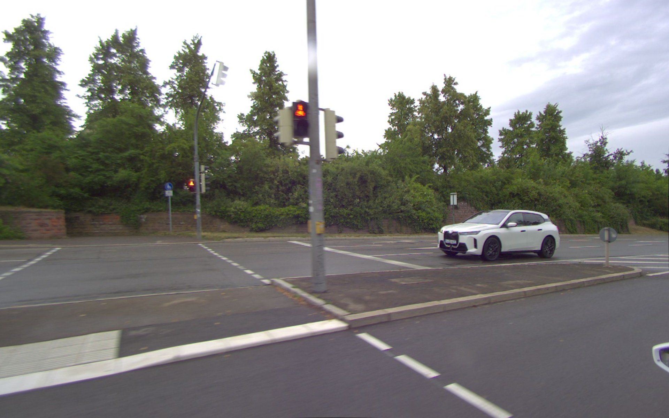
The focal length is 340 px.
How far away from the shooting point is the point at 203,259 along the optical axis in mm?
9613

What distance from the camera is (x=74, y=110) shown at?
3068 centimetres

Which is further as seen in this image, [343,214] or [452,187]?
[452,187]

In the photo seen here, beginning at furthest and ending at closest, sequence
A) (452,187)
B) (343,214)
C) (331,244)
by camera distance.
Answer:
(452,187), (343,214), (331,244)

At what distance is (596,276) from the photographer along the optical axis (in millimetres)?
7795

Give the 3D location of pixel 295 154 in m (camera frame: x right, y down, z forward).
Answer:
(-2.77, -3.70, 23.15)

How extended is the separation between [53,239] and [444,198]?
82.7ft

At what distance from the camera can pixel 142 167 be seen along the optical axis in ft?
65.3

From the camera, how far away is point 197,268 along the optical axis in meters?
8.11

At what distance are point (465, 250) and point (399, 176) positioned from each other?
1472 centimetres

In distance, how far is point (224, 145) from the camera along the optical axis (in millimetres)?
23334

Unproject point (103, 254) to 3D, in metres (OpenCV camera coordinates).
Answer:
(-7.10, 1.24, 10.43)

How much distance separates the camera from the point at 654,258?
12176 mm

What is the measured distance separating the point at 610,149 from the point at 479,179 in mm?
20545

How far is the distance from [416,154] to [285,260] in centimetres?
2042

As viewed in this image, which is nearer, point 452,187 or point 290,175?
point 290,175

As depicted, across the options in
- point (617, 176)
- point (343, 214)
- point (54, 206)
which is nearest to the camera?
point (54, 206)

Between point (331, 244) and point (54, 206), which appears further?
point (54, 206)

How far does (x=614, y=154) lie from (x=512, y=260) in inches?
1563

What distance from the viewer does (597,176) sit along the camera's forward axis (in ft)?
120

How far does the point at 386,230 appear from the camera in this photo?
22237 millimetres

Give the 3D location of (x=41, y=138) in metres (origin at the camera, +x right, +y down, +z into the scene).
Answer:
(-17.65, -4.20, 20.46)

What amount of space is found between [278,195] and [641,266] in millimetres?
17406
